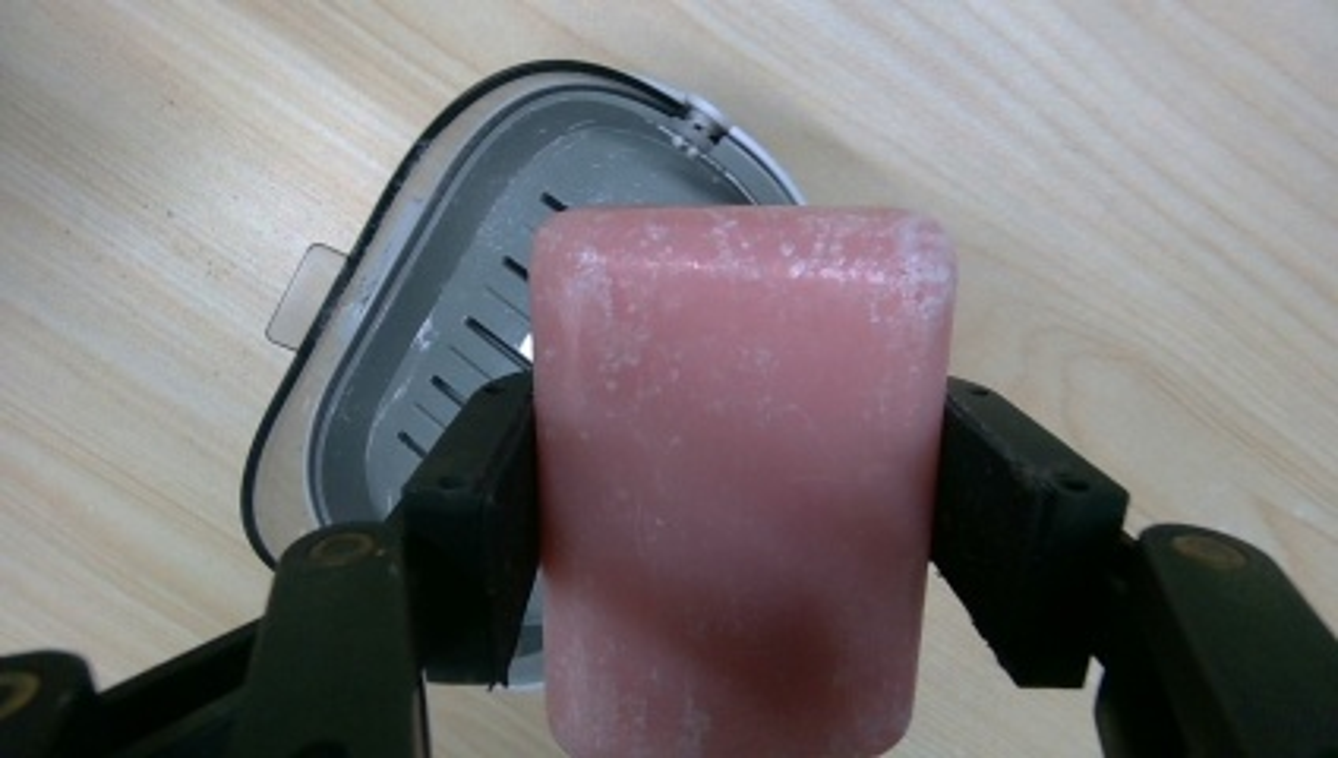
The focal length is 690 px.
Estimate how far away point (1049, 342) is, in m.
0.180
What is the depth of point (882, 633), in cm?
8.6
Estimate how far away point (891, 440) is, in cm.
8.2
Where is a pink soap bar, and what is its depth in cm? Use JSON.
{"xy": [740, 323], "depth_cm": 7.8}
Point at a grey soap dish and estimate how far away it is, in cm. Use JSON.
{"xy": [402, 320], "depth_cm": 15.2}
